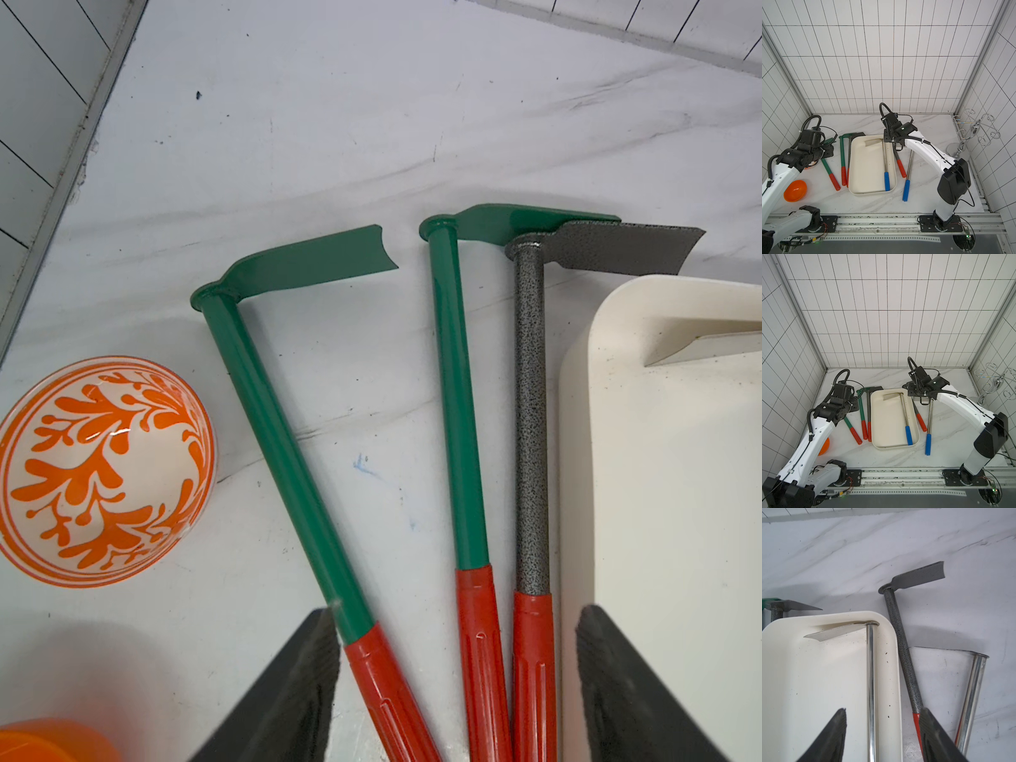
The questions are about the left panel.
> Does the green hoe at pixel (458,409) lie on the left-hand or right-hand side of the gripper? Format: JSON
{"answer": "right"}
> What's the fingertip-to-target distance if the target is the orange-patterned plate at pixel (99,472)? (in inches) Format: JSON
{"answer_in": 10.4}
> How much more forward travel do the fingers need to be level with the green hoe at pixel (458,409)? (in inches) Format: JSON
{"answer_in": 7.2}
